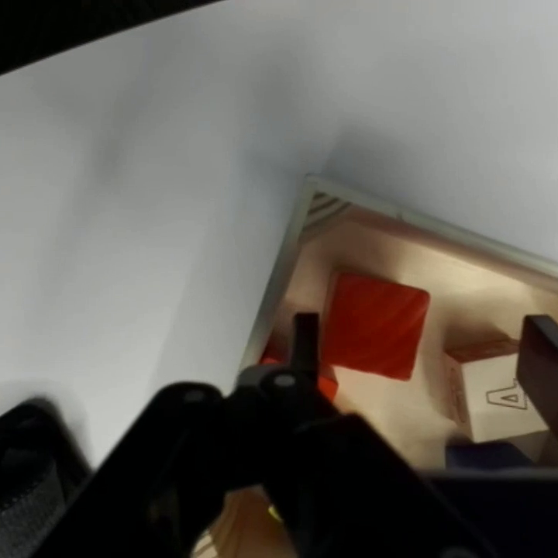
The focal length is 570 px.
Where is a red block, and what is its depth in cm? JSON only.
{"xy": [373, 328], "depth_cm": 20.5}
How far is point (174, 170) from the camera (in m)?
0.236
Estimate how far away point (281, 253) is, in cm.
17.7
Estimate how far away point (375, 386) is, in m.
0.239
